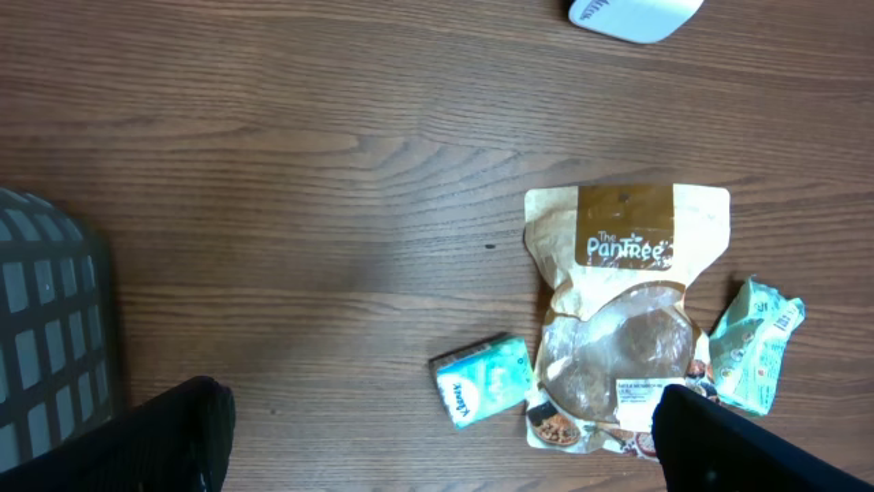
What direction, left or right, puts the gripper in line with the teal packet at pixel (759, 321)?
right
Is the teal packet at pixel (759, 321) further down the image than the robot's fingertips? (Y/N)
N
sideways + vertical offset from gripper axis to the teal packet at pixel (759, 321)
right 28.7 cm and down 16.1 cm
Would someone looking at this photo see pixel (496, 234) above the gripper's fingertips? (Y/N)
Y
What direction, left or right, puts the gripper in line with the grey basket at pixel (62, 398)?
left
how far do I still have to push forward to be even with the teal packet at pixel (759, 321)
25.5 cm
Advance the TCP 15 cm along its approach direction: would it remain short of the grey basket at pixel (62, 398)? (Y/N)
N
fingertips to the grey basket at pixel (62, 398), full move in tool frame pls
left 20.0 cm, down 10.2 cm and forward 10.3 cm
